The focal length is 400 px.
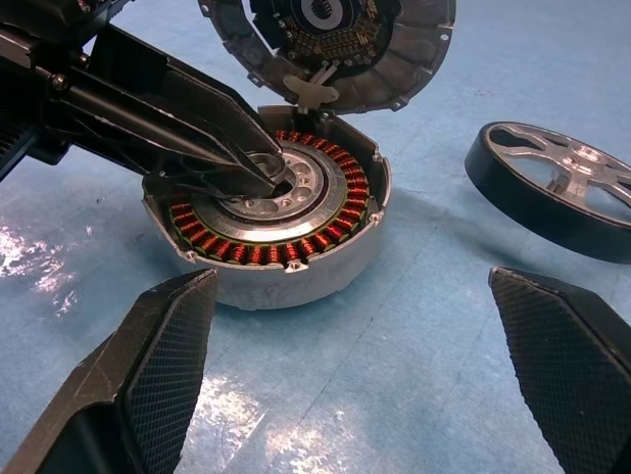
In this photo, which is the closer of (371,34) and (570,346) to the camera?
(570,346)

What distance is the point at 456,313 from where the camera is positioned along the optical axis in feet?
0.524

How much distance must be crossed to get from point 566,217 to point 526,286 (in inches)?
2.98

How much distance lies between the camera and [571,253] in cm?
17.9

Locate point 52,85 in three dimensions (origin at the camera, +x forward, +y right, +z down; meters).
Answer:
(0.114, -0.076, -0.044)

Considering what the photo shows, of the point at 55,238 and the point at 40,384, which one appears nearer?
the point at 40,384

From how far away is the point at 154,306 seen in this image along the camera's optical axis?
0.076m

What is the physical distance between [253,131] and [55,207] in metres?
0.110

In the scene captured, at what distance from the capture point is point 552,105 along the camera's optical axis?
0.836 ft

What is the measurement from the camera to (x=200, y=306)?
3.58 inches

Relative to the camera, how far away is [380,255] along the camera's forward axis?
177 millimetres

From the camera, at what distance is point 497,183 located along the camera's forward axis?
0.161m

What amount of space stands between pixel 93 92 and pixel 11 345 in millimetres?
101

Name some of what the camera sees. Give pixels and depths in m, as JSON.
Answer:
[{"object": "motor housing", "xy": [269, 225], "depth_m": 0.151}, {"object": "upright lid", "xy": [329, 33], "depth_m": 0.153}]

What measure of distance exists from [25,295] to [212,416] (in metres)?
0.096

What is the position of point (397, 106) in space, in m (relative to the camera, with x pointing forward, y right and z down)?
(0.164, 0.033, -0.053)

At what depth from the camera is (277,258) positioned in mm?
142
